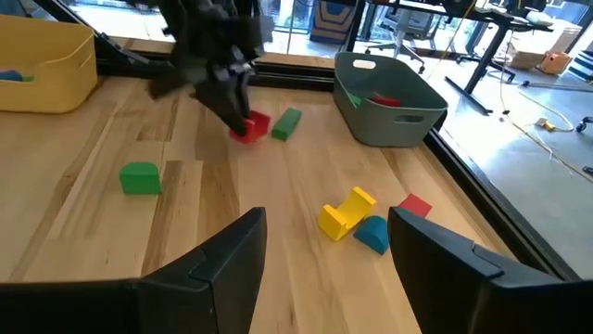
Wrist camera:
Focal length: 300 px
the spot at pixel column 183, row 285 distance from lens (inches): 2.2
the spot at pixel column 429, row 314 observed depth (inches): 3.1
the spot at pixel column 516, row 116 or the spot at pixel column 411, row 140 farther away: spot at pixel column 516, row 116
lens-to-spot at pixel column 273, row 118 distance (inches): 19.4
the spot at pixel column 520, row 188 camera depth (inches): 76.8
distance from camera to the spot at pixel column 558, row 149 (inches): 95.9
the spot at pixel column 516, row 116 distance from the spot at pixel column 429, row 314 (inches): 132.3
